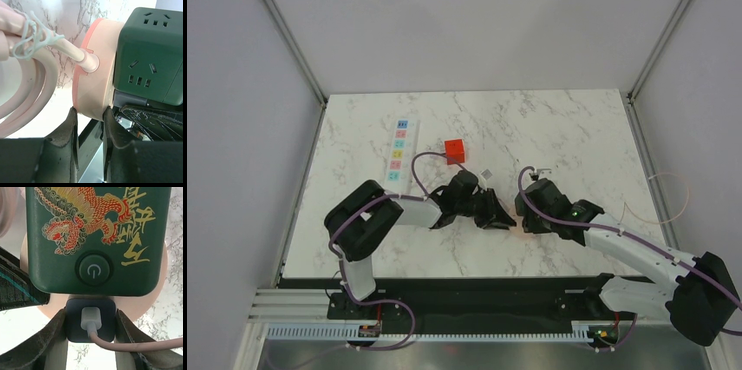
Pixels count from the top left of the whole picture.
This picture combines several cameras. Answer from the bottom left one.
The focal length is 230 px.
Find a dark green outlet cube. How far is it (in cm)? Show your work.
Pixel: (98, 220)
Edge pixels: (27, 220), (165, 227)
Span in pixels = √((165 - 27)² + (227 - 220)²) = 138 px
True span ≈ 6.6 cm
Distance = focal length · true span / span in pixels = 230 · 6.6 / 138 = 11.0 cm
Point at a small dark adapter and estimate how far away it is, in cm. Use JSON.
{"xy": [74, 322], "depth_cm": 13.2}
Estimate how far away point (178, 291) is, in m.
0.209
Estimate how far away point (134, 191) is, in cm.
10.3
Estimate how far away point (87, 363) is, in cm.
24.5
